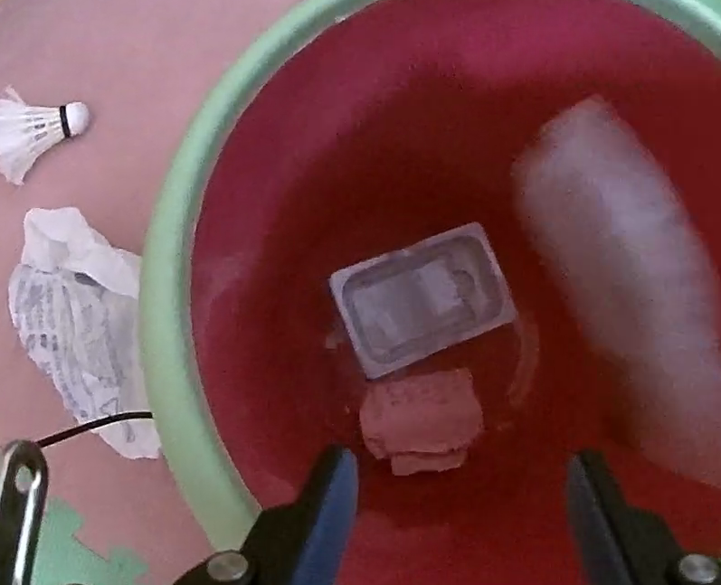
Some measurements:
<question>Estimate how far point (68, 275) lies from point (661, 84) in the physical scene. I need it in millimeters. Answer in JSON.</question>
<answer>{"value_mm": 345}</answer>
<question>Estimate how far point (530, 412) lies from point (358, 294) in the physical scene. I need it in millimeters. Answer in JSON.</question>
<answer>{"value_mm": 140}</answer>
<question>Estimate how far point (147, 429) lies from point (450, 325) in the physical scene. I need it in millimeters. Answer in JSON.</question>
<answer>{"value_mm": 211}</answer>
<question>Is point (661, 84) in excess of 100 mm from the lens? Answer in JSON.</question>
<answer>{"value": true}</answer>
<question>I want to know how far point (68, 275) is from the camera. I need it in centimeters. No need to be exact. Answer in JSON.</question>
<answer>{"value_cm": 32}</answer>
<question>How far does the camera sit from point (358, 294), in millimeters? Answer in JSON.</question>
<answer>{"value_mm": 367}</answer>
